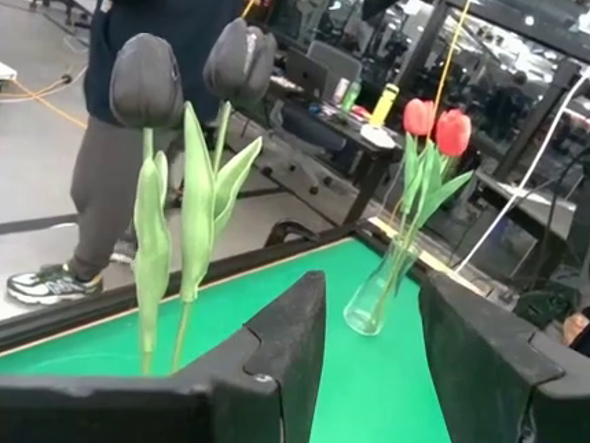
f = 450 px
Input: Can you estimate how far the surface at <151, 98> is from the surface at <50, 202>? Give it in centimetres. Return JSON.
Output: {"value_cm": 219.4}
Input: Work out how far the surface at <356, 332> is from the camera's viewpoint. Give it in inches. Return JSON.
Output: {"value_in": 25.8}
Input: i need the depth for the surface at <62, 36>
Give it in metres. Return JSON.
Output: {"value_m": 4.427}
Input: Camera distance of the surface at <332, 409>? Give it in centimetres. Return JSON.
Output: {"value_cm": 50.7}
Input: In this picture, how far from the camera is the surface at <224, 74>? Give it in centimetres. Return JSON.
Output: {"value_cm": 26.2}
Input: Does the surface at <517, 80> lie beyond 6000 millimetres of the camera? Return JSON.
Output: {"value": false}
